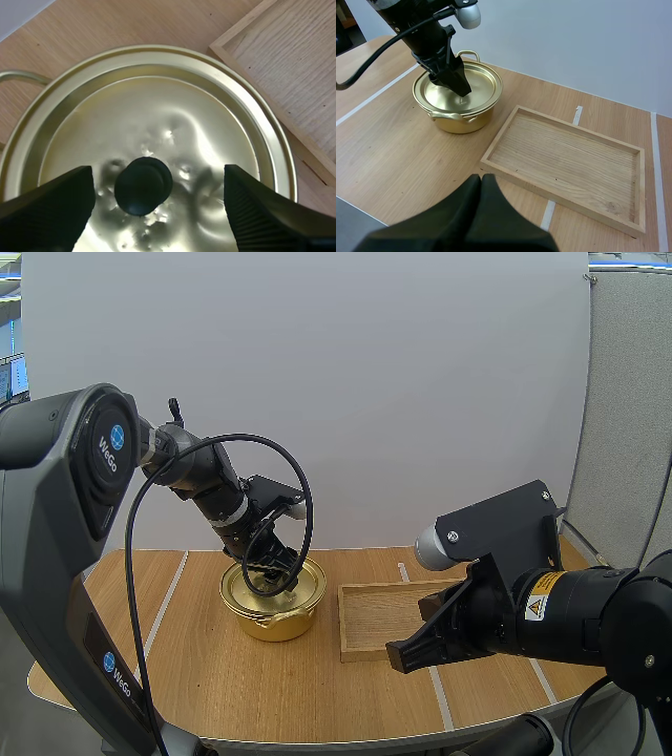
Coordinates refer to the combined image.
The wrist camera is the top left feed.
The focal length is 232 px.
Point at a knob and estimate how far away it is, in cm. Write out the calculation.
Location: (144, 186)
Edges: (125, 168), (159, 204)
Span in pixels = √((159 − 125)² + (204 − 168)²) = 50 px
Actual span ≈ 2.3 cm
Distance = focal length × actual span ÷ span in pixels = 232 × 2.3 ÷ 50 = 10.7 cm
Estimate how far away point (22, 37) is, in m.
0.226
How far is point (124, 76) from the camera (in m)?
0.147
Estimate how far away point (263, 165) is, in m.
0.138
